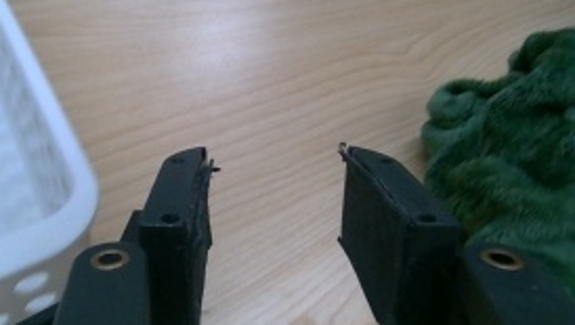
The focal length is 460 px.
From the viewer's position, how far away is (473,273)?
6.9 centimetres

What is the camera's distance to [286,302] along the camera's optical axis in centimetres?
18.6

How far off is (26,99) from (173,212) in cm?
10.2

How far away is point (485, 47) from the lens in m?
0.359

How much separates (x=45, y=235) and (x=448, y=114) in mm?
194

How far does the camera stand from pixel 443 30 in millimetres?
363

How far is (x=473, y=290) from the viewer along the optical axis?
0.068 meters

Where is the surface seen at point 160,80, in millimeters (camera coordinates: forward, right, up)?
(257, -74, 48)

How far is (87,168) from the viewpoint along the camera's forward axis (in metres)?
0.115

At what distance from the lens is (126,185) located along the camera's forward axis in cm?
20.4

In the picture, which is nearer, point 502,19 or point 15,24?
point 15,24

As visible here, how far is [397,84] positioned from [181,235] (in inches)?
9.97

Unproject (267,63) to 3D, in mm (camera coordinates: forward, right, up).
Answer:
(288, -13, 62)

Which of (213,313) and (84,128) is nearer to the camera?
(213,313)

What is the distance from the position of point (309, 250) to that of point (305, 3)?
0.216m

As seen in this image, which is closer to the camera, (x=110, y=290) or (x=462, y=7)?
(x=110, y=290)

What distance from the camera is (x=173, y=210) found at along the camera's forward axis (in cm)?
7.6

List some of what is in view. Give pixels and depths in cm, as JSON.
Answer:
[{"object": "cloth", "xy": [559, 149], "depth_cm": 16.7}]
